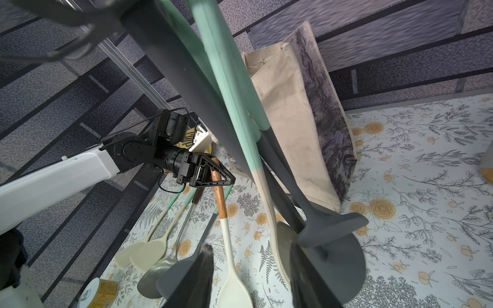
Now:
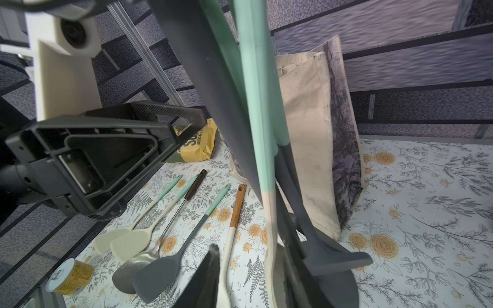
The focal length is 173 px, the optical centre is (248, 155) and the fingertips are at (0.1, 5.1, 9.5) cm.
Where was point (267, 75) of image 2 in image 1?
[233, 75]
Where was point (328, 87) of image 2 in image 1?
[299, 73]
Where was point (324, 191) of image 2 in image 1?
[318, 169]
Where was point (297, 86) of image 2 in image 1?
[272, 78]
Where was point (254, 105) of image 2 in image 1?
[229, 101]
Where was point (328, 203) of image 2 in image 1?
[324, 180]
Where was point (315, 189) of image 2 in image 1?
[310, 169]
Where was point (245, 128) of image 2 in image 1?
[227, 121]
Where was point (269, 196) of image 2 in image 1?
[258, 174]
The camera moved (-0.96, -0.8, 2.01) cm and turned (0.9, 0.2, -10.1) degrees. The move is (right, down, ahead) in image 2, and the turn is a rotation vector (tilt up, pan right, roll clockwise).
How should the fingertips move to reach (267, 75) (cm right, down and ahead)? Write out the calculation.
Same point in image 1: (233, 75)
Lens distortion: small
Corrected for the turn = (233, 75) rotated by (-0.9, -0.2, 10.1) degrees = (246, 77)
Shift in x = 246 - 267 = -21 px
Pixels from centre = 246 - 248 = -2 px
Depth = (focal length * move right - pixels from centre * move ahead) / shift = (173 * (-0.96) - (-2) * 2.01) / (-21) = (-166.08 - (-4.02)) / (-21) = -162.06 / (-21) = 7.7 cm
Right of the camera ~ 0.8 cm
Down from the camera ~ -3.3 cm
From the fingertips = (right, down, depth) - fingertips = (0.8, -3.3, 7.7) - (0.1, 5.1, 9.5) = (0.7, -8.4, -1.8) cm
Would the fingertips close on that exact spot? no
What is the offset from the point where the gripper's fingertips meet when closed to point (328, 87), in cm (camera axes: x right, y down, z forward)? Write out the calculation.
Same point in image 1: (299, 73)
Lens distortion: small, but non-square pixels can throw off triangulation
Depth ~ 21.4 cm
Right of the camera ~ 9.9 cm
Down from the camera ~ -7.9 cm
From the fingertips = (right, down, depth) - fingertips = (9.9, -7.9, 21.4) - (0.1, 5.1, 9.5) = (9.8, -13.0, 11.9) cm
Would the fingertips close on that exact spot? no
